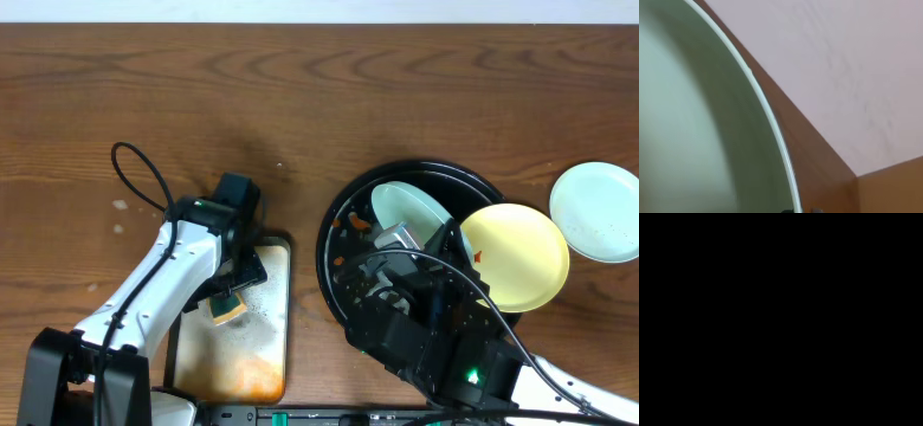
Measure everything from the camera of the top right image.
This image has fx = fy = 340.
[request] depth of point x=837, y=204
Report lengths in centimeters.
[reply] Close to 77 cm.
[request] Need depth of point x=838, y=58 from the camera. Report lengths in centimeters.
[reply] It's roughly 69 cm from the lens.
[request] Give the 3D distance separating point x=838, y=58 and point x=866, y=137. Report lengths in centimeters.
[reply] Around 25 cm, point to point.
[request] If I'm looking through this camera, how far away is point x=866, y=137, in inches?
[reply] 33 in.
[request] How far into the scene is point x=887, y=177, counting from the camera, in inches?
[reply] Maybe 34 in.
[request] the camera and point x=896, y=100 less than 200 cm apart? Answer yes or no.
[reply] yes
